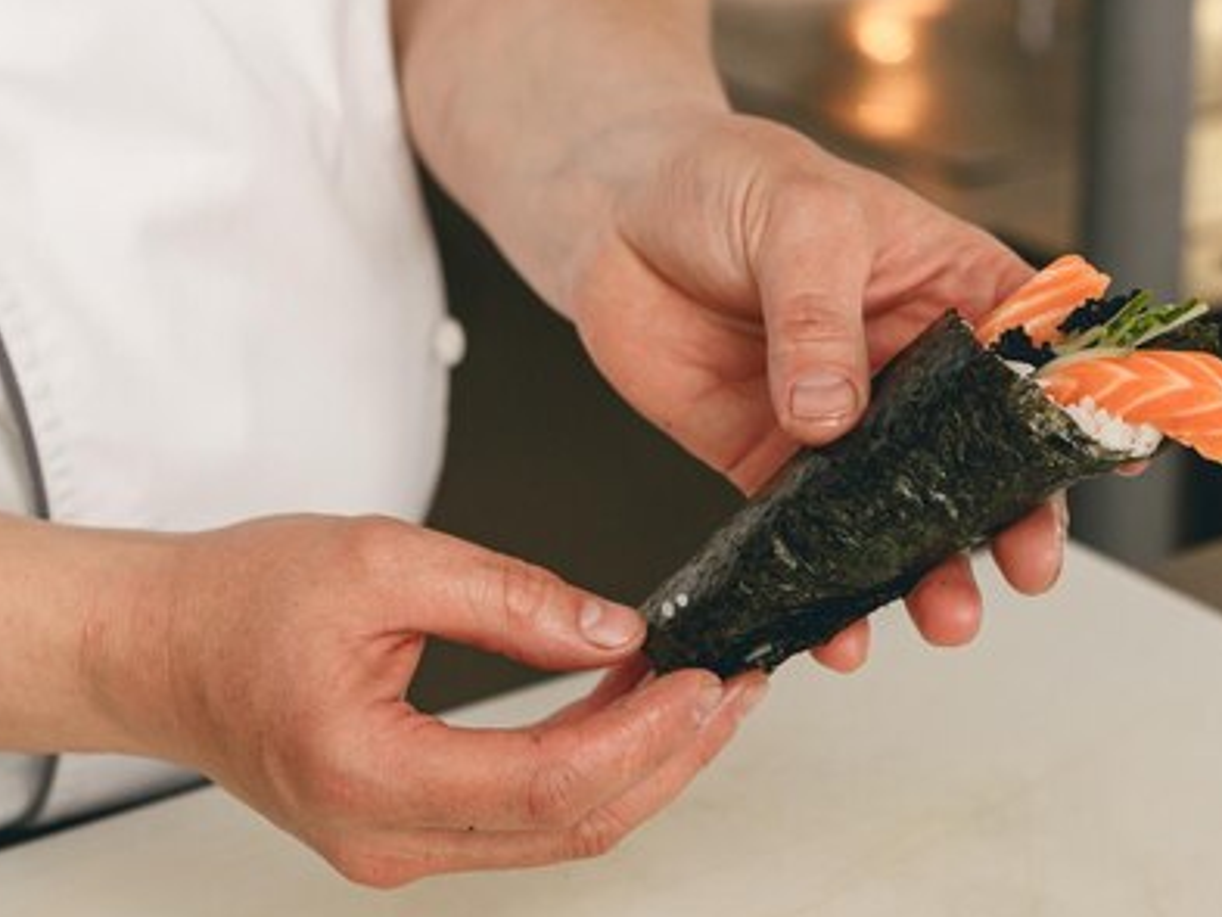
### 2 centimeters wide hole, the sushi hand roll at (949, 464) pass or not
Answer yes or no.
no

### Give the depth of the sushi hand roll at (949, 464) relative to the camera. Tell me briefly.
Its depth is about 79.0 centimeters.

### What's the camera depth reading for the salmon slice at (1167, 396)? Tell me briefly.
About 77.5 centimeters from the camera.

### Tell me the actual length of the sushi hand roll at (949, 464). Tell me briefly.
close to 13.7 centimeters

